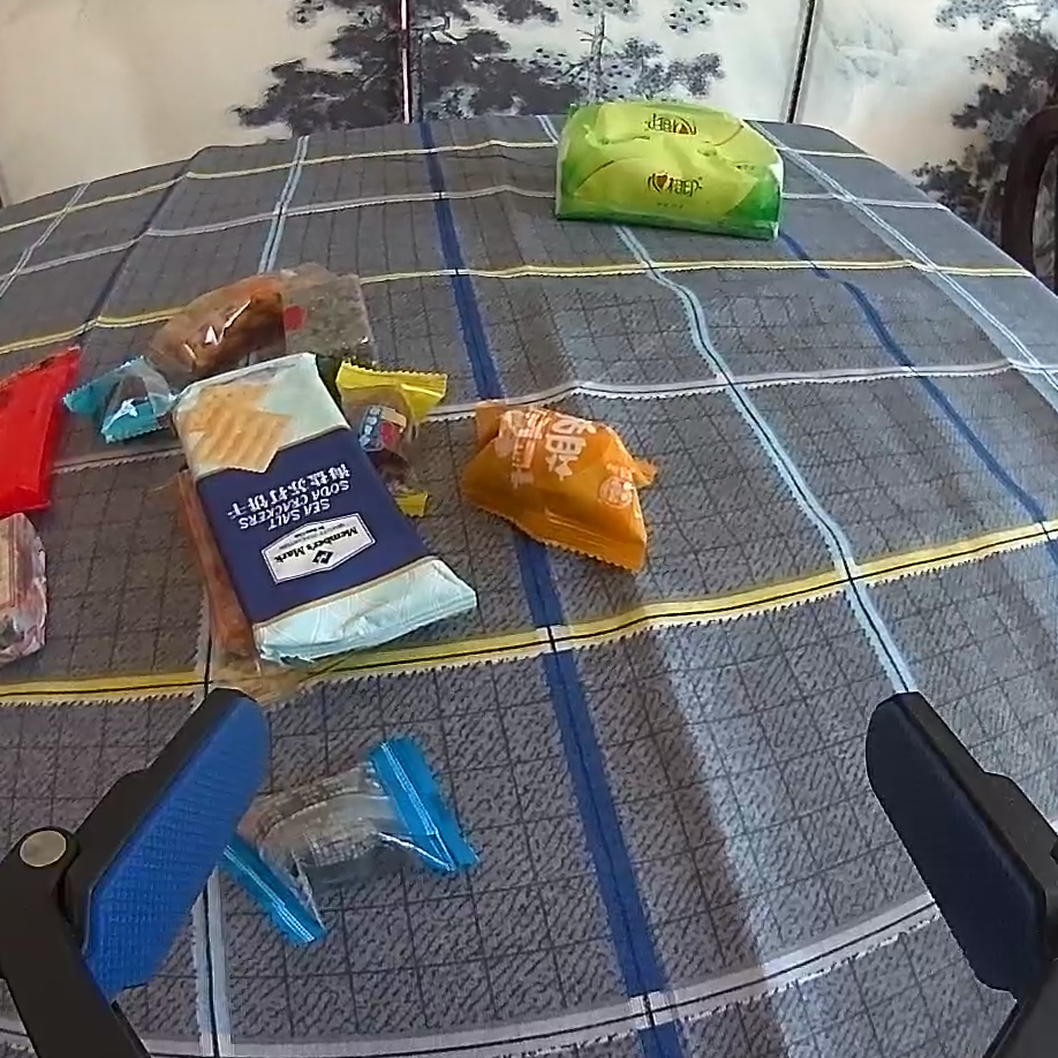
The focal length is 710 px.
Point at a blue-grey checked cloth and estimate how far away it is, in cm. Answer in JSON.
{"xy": [908, 515], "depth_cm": 24.7}
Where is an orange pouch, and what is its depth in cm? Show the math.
Location: (562, 481)
Edges: (474, 449), (641, 508)
Apparent size = √((641 − 474)² + (508 − 449)²) = 177 px
Real size ≈ 5.7 cm
Distance from the camera = focal length × real size / apparent size = 710 × 5.7 / 177 = 22.9 cm
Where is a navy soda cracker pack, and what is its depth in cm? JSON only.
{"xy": [320, 515], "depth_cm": 19.3}
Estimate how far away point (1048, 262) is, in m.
0.926
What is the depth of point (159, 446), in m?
0.254
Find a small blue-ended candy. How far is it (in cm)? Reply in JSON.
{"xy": [344, 821], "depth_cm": 14.2}
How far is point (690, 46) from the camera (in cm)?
70.2
